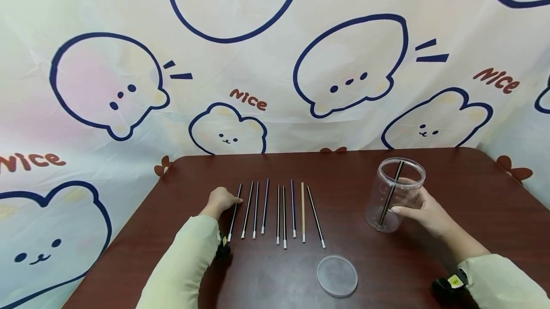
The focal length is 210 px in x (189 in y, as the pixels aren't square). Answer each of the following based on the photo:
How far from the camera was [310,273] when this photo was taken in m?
0.40

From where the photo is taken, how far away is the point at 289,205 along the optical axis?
528 millimetres

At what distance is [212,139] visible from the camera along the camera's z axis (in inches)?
26.86

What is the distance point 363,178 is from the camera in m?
0.58

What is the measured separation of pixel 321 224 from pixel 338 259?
3.51 inches

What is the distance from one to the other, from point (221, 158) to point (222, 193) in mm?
278

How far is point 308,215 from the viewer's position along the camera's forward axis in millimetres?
495

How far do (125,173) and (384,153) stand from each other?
0.77 meters

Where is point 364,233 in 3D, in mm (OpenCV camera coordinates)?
(187, 192, 453)

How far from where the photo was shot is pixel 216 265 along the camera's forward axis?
0.43 meters

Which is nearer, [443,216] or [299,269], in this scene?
[443,216]

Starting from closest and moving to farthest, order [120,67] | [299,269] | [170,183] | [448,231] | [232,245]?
[448,231] < [299,269] < [232,245] < [120,67] < [170,183]

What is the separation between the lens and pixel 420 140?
62.6cm

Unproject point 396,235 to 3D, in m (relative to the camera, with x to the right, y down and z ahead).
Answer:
(0.252, 0.195, 0.447)

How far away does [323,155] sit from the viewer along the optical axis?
0.68m

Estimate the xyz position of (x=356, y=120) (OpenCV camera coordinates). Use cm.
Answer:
(22.2, -11.1, 59.9)

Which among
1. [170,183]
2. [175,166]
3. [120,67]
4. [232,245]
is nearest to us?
[232,245]

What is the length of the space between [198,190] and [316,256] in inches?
14.99

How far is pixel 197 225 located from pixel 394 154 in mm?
632

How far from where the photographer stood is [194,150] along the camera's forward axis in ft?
2.36

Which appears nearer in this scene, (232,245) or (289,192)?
(232,245)

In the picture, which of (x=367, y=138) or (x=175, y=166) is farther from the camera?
(x=175, y=166)

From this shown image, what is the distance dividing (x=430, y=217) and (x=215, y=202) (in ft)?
1.34
